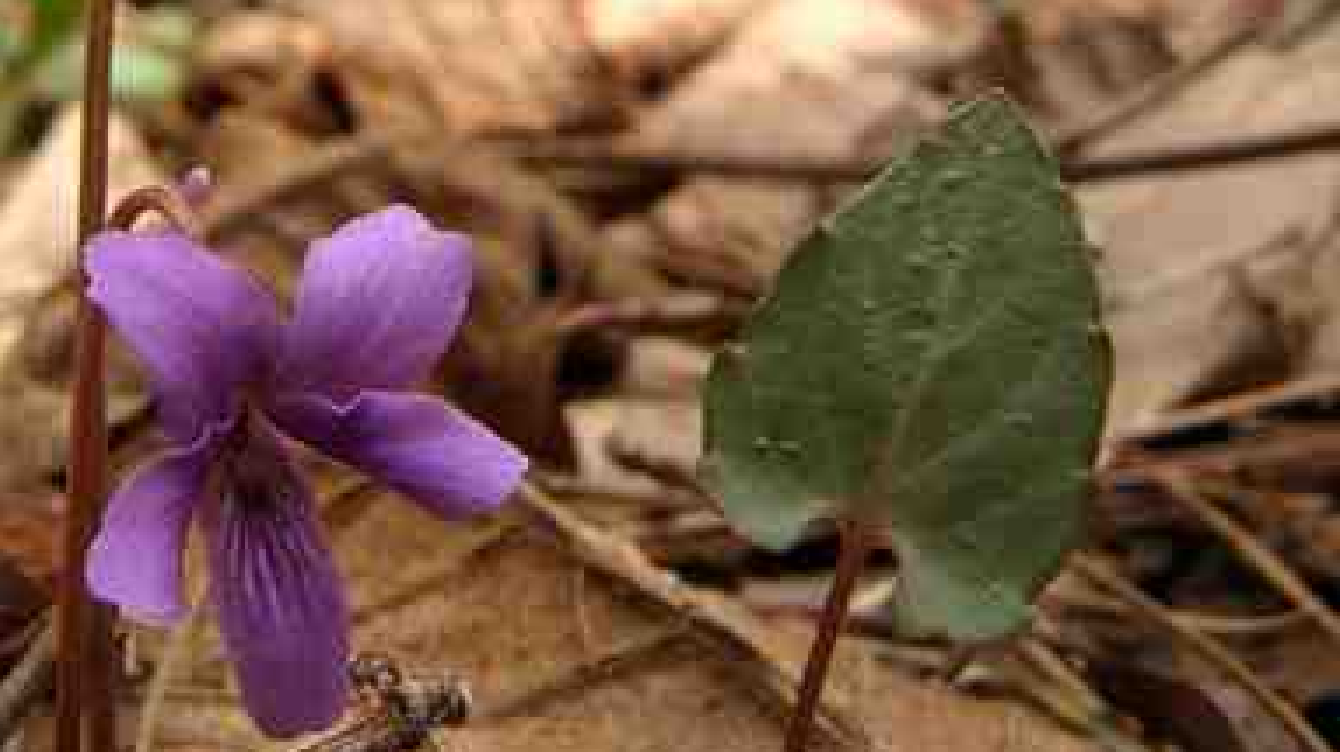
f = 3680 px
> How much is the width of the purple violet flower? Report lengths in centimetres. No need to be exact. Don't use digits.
two centimetres
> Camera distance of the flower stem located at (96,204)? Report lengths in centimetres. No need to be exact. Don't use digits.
fifteen centimetres
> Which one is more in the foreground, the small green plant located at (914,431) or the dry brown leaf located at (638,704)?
the small green plant
